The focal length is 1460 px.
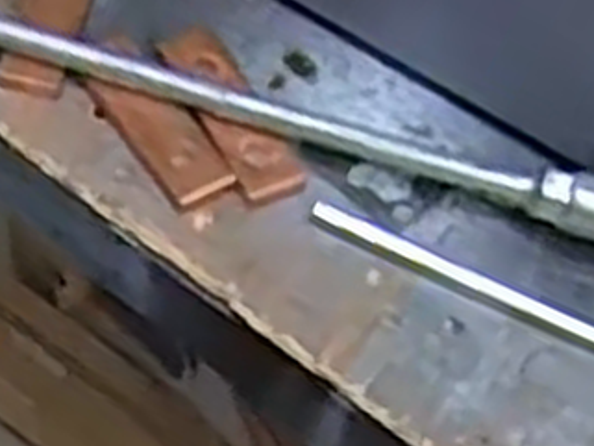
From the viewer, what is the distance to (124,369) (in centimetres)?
104.8

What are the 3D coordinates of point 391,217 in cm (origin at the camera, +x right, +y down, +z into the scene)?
(2.6, -0.1, 42.2)

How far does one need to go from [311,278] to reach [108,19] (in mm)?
101

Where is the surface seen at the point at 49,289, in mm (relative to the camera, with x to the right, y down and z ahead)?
(-178, 48, 1042)

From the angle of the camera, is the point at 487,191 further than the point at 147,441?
No

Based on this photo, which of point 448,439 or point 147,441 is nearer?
point 448,439

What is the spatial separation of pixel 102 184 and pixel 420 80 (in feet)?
0.34

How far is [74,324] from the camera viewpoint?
104.6cm

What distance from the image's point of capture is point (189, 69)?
1.397ft

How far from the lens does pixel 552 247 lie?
16.85 inches

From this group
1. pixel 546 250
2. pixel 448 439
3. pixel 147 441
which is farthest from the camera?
pixel 147 441

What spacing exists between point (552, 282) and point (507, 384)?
0.04 metres

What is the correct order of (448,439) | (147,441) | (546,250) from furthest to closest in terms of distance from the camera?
1. (147,441)
2. (546,250)
3. (448,439)

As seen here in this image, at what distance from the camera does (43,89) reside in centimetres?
42.0

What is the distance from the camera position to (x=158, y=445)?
3.406 feet

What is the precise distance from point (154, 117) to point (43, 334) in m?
0.65

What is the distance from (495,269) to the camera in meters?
0.42

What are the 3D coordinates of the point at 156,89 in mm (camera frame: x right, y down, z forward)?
(-40, -38, 422)

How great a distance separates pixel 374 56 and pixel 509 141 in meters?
0.05

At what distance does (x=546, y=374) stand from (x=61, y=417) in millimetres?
694

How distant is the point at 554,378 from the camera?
40.4 cm

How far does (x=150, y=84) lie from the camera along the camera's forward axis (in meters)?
0.42

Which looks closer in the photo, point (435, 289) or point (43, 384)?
point (435, 289)
